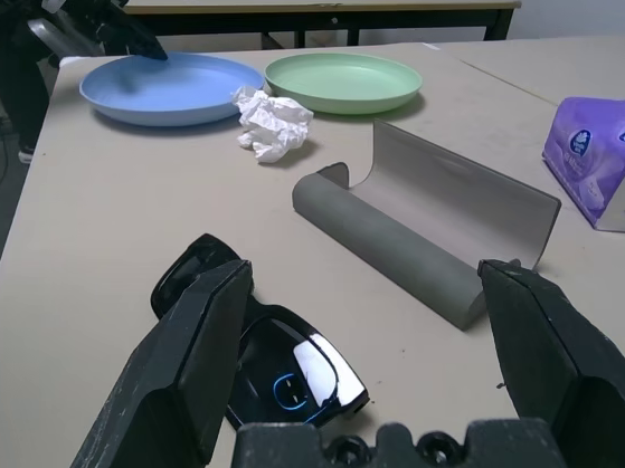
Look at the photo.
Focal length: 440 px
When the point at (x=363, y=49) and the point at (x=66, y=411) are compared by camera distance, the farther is the point at (x=363, y=49).
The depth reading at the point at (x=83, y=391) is nineteen centimetres.
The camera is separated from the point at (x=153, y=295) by twenty-four centimetres.
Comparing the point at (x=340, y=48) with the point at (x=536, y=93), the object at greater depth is the point at (x=340, y=48).
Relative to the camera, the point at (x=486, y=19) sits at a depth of one hundred twenty-seven centimetres.
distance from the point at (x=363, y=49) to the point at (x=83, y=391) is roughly sixty-eight centimetres
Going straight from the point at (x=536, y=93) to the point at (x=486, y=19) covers eighty-three centimetres.
